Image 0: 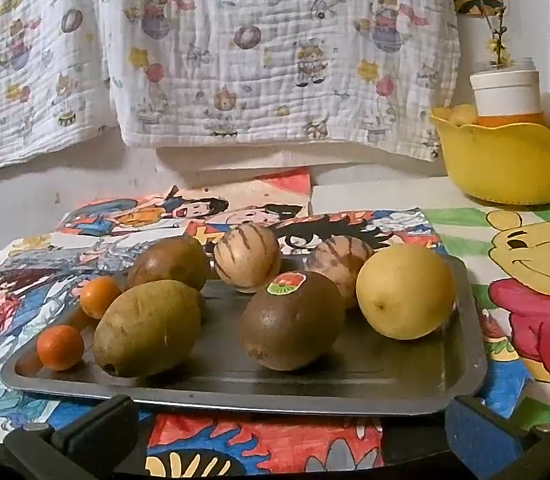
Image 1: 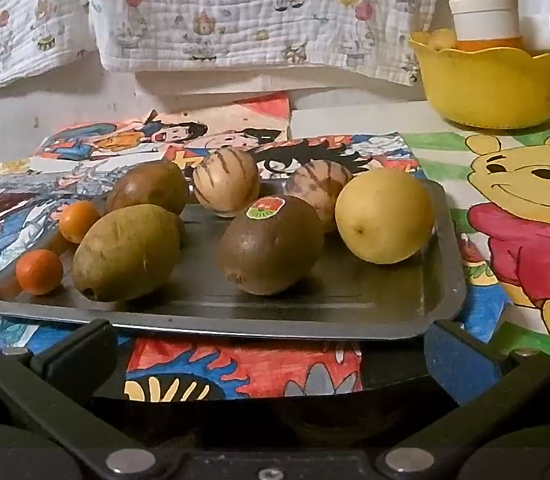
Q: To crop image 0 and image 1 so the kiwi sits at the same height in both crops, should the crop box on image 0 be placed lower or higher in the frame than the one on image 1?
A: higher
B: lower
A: B
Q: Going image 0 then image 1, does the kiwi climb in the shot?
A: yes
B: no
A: A
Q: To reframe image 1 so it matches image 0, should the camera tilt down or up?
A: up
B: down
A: A
